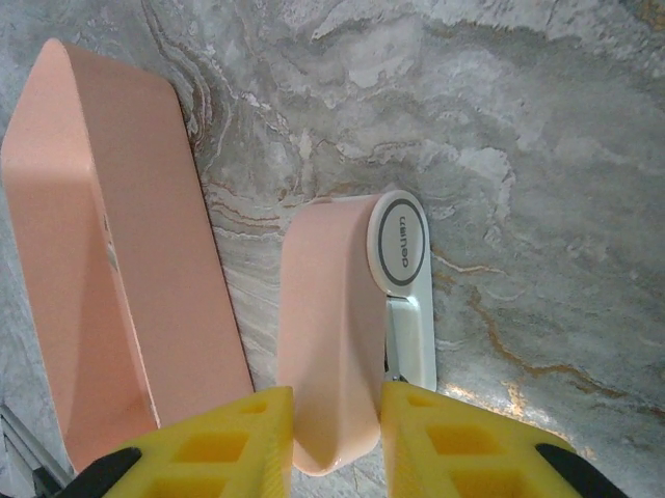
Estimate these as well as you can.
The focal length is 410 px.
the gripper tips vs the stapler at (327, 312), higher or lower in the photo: Lower.
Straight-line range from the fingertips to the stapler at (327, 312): 2 centimetres.
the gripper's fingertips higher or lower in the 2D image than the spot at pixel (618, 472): Higher.
